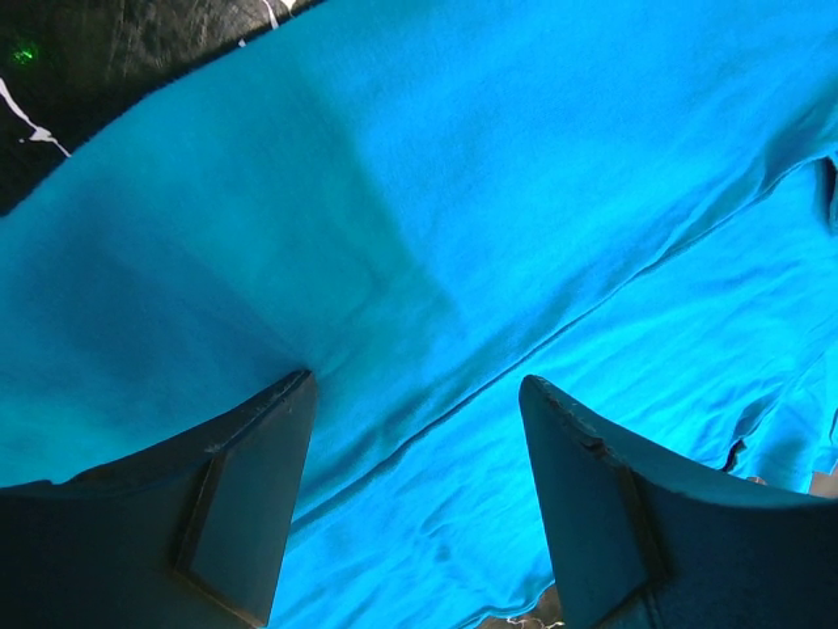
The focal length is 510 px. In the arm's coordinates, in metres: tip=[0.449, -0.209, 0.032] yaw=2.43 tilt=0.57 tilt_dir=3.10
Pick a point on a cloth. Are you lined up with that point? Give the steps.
Cloth: pixel (426, 203)
Going straight down, the gripper lands at: (394, 361)
Gap right in the picture ≈ 0.009 m
Gap up in the picture ≈ 0.050 m
Picture right, in the arm's axes = (cos(yaw), sin(yaw)) = (cos(2.43), sin(2.43)) = (-0.757, 0.653)
Picture up, in the arm's axes = (-sin(yaw), cos(yaw)) = (-0.653, -0.757)
Move = gap right × picture right + gap up × picture up = 0.009 × (-0.757, 0.653) + 0.050 × (-0.653, -0.757) = (-0.039, -0.032) m
Goal = tip + move = (0.449, -0.209) + (-0.039, -0.032) = (0.410, -0.241) m
Length of the move = √((-0.039)² + (-0.032)²) = 0.050 m
Lined up (within 0.02 m)? 0.050 ≥ 0.02, so no
